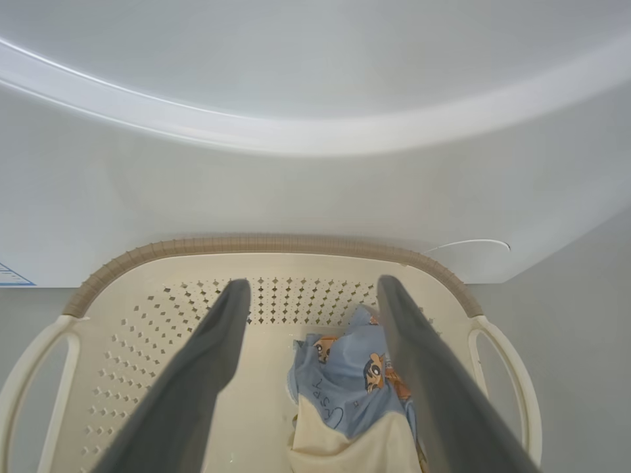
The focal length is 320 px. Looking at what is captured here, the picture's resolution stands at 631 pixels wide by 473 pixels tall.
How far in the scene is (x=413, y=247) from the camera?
11.22 inches

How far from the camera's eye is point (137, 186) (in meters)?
0.186

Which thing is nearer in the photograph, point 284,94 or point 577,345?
point 284,94

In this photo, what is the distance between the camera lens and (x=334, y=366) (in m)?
0.273

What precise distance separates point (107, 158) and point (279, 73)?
98 millimetres

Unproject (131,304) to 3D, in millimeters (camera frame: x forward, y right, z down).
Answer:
(239, -135, 50)

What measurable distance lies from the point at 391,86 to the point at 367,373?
215mm

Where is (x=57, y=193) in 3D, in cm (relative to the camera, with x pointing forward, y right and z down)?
(18.4, -14.9, -2.5)

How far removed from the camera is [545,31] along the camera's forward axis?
13.7cm

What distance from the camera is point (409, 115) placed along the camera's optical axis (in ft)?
0.559

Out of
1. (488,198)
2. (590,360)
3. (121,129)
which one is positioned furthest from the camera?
(590,360)

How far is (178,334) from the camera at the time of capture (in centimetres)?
31.4

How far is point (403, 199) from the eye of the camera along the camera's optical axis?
21.6cm

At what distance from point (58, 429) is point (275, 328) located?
190mm

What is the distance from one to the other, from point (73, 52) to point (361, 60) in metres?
0.124

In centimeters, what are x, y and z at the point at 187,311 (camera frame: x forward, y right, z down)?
(29.2, -11.5, 6.7)

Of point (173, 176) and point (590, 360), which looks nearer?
point (173, 176)

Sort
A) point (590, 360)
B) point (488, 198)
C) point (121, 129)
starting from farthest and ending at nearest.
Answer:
point (590, 360)
point (488, 198)
point (121, 129)

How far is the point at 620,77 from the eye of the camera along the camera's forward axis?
14.4 centimetres

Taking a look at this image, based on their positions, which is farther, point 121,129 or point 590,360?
point 590,360

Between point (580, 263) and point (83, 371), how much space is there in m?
0.591

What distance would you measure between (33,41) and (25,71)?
13mm

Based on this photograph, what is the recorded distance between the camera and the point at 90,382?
214 millimetres
